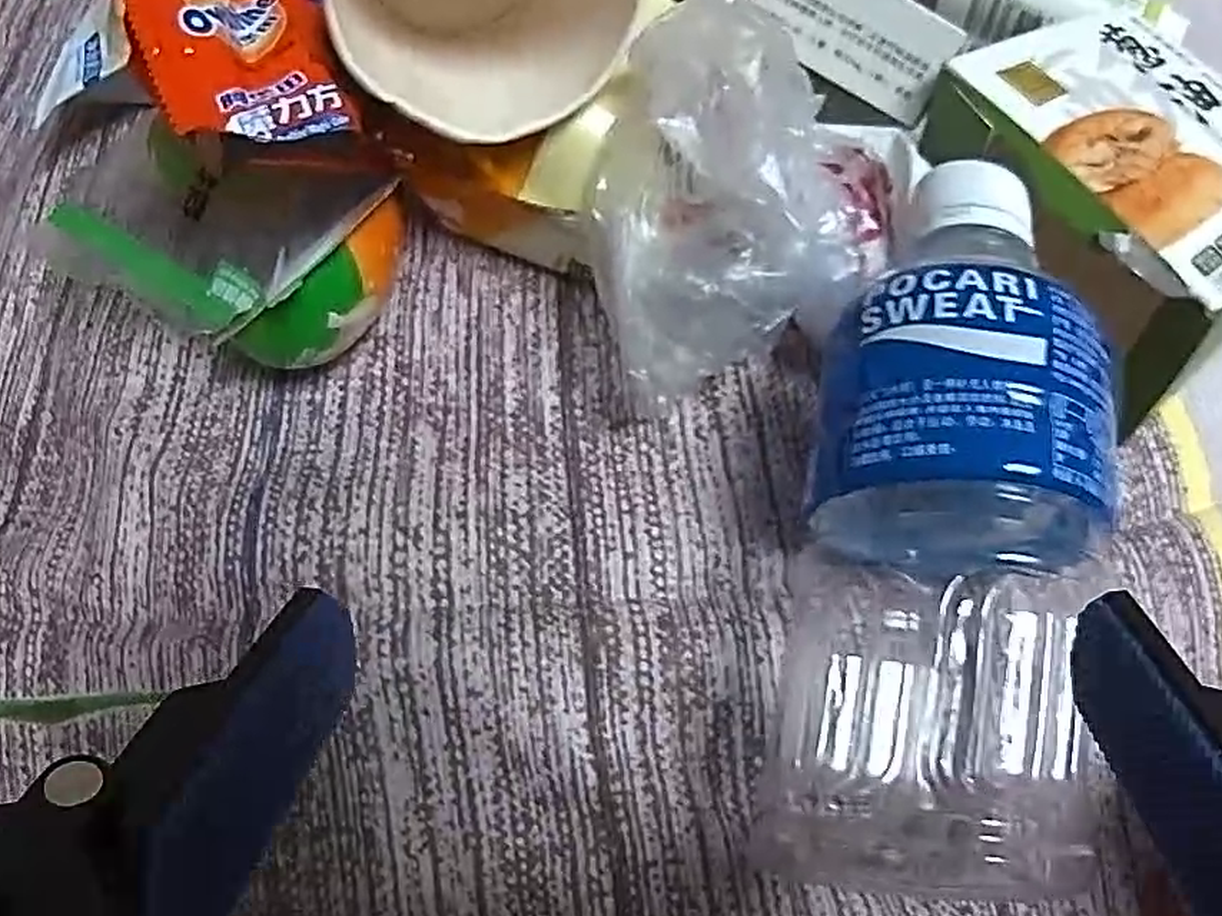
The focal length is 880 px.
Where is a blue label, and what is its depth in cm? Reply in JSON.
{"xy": [959, 368], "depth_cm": 15.5}
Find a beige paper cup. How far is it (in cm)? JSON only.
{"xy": [530, 26], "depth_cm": 20.9}
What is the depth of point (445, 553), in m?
0.19
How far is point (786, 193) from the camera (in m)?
0.20
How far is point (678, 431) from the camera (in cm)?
21.8
